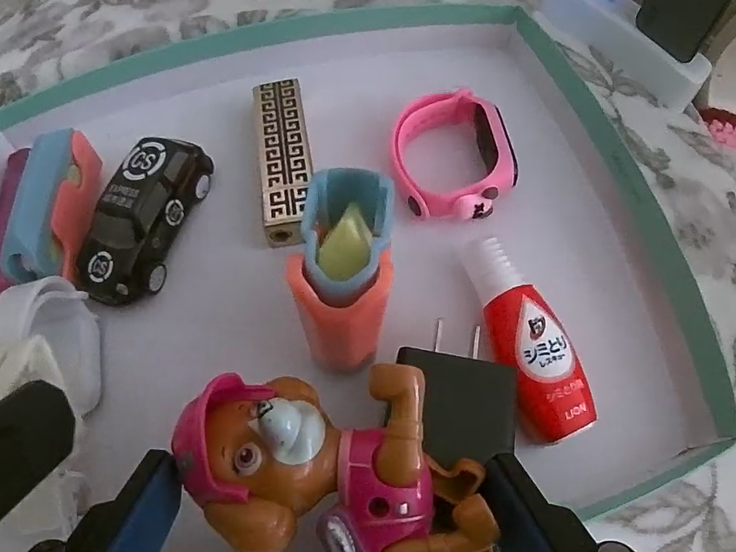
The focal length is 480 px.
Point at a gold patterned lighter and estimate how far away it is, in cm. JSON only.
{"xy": [283, 163], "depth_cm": 17.6}
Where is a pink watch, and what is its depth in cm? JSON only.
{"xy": [452, 155], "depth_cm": 19.3}
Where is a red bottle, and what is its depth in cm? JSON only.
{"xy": [536, 364], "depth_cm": 14.1}
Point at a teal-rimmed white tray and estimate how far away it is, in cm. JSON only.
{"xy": [640, 186], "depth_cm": 15.8}
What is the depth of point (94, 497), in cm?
15.2
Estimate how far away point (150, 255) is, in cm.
16.8
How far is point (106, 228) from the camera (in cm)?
16.1
